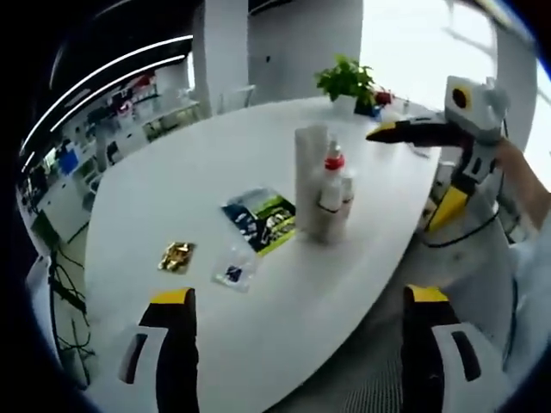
Q1. Give me the depth of the plant at 346,77.
A1. ~30.2 inches

Q2. Give me the depth of point 295,298.
A2. ~9.1 inches

Q3. Give me the depth of the white table at 172,189.
A3. ~16.2 inches

Q4. Give me the depth of point 386,293.
A4. ~9.3 inches

Q5. Give me the depth of point 377,310.
A5. ~8.6 inches

Q6. Give me the depth of point 304,319.
A6. ~8.2 inches

